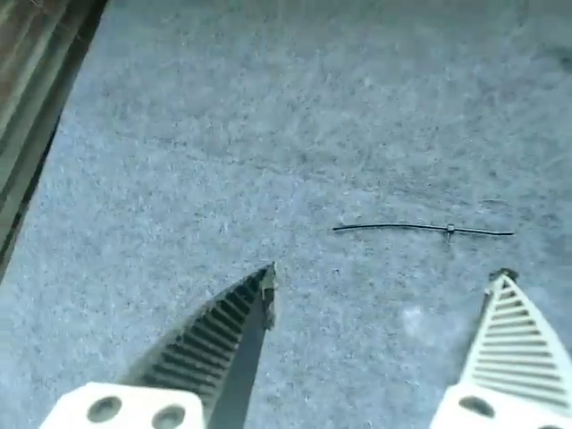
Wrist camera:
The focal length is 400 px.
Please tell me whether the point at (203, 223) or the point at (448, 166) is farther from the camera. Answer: point at (203, 223)
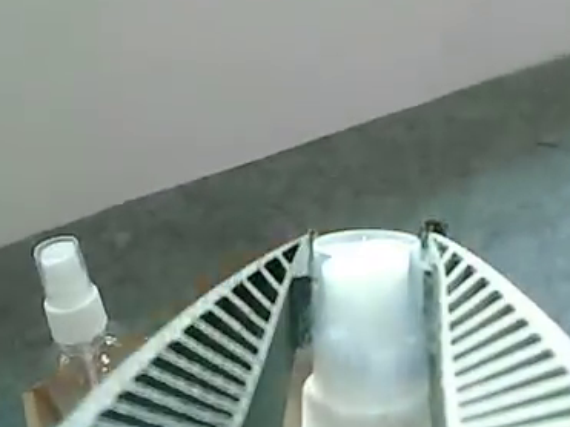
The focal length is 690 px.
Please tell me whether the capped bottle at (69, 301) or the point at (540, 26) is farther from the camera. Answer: point at (540, 26)
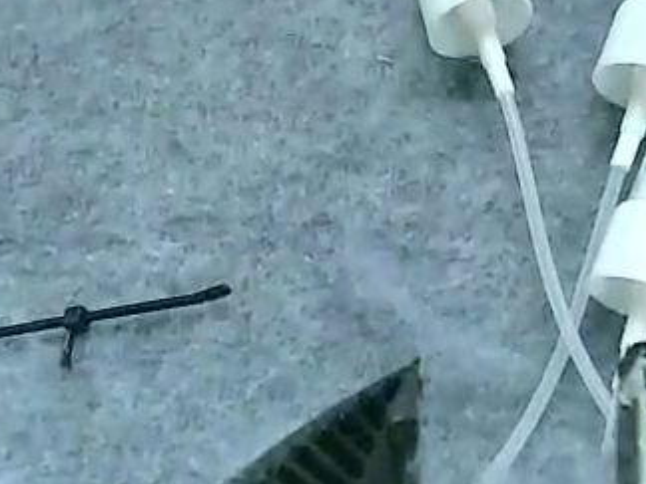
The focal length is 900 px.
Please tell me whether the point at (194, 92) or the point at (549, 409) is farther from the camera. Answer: point at (194, 92)
